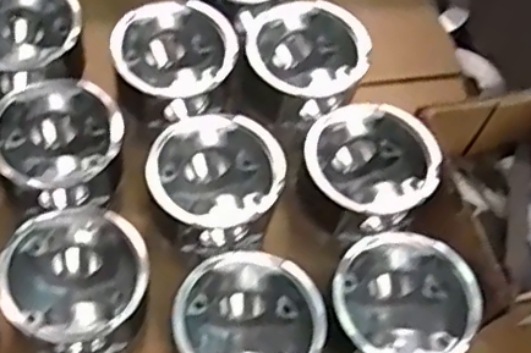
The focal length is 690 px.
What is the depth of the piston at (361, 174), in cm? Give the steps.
Edges: (299, 174), (441, 174)
Actual span ≈ 12.9 cm
Apparent span = 441 - 299 = 142 px
Distance from the camera = focal length * actual span / apparent span = 690 * 12.9 / 142 = 62.7 cm
